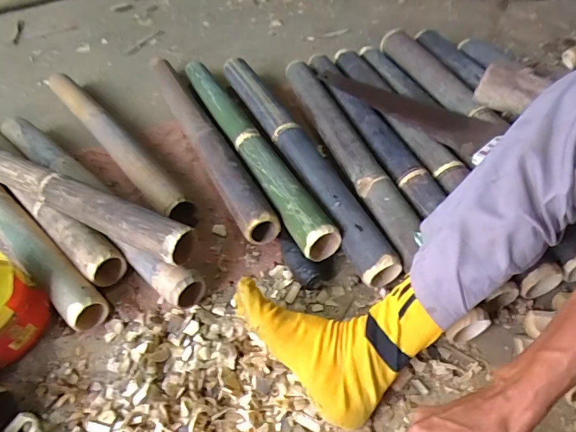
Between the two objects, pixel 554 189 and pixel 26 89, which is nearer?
pixel 554 189

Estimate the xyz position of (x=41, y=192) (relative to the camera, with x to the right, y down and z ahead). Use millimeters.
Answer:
(-385, -37, 635)

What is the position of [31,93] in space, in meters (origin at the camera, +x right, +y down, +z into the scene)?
(-0.691, -0.331, 1.097)

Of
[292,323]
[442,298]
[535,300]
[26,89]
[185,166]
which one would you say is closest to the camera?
[442,298]

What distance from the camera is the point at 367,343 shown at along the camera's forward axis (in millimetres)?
456

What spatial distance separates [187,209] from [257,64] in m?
0.561

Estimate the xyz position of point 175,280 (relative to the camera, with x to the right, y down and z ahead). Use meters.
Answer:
(-0.153, 0.088, 0.555)

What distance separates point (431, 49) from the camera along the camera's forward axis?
0.889m

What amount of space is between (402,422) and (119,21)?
1487mm

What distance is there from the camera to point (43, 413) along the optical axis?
50.7 cm

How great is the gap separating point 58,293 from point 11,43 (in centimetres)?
118.9

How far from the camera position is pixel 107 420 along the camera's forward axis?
0.486 m

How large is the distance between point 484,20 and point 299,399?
3.232 ft

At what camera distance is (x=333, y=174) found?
0.678 m

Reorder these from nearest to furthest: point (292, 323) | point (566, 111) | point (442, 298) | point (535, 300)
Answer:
point (566, 111) → point (442, 298) → point (292, 323) → point (535, 300)

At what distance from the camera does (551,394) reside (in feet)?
1.015

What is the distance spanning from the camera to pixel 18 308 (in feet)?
1.810

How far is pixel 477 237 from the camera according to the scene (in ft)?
1.367

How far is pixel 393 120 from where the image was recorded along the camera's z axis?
729mm

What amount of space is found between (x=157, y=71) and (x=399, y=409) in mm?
932

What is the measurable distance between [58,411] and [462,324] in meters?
0.506

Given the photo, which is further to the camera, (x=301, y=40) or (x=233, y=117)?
(x=301, y=40)

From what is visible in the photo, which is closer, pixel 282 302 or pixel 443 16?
pixel 282 302
